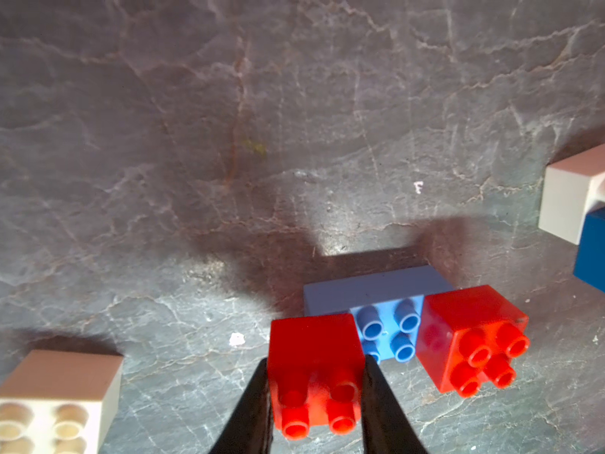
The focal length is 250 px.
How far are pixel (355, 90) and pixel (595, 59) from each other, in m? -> 0.10 meters
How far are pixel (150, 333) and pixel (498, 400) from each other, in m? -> 0.24 meters
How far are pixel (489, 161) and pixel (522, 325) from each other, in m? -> 0.06 meters
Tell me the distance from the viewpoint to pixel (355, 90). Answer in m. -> 0.09 meters
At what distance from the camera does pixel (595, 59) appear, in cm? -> 10 centimeters
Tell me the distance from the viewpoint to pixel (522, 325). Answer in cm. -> 9 centimeters
